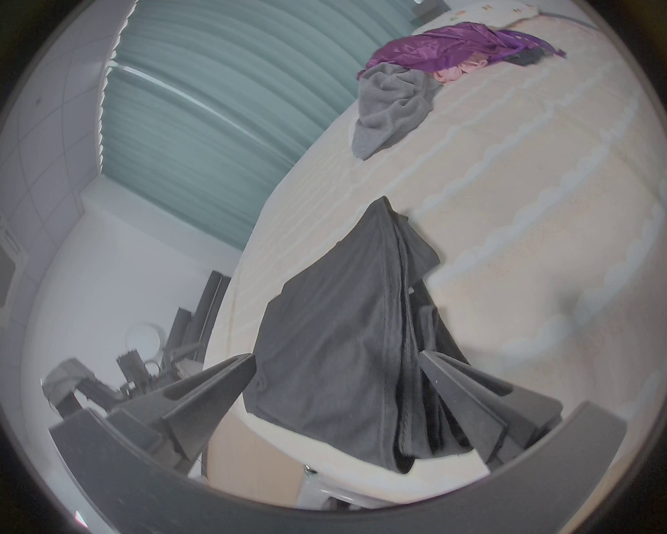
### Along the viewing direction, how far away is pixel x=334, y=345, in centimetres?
Measured from the camera, pixel x=334, y=345 is 16.7 centimetres away.

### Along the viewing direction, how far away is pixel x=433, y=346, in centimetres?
Measured from the camera, pixel x=433, y=346 is 10.2 centimetres away.

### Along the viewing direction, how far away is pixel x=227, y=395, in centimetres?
Measured from the camera, pixel x=227, y=395 is 6.1 centimetres away.

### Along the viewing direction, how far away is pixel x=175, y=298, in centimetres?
Measured from the camera, pixel x=175, y=298 is 178.0 centimetres away.

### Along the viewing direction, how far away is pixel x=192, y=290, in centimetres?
Measured from the camera, pixel x=192, y=290 is 197.9 centimetres away.

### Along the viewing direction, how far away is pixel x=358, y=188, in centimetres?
Measured from the camera, pixel x=358, y=188 is 29.4 centimetres away.

